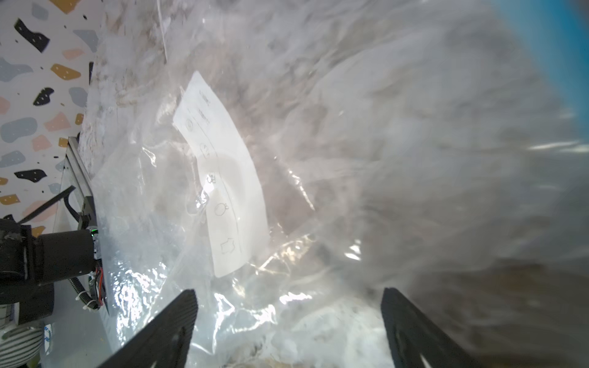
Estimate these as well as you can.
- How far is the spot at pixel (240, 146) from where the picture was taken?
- About 172mm.
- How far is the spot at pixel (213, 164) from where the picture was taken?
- About 191mm.
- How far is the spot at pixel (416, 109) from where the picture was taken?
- About 105mm.
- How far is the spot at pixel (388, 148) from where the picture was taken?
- About 112mm.
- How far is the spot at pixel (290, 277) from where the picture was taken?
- About 142mm.
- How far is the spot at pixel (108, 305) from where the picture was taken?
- About 307mm.
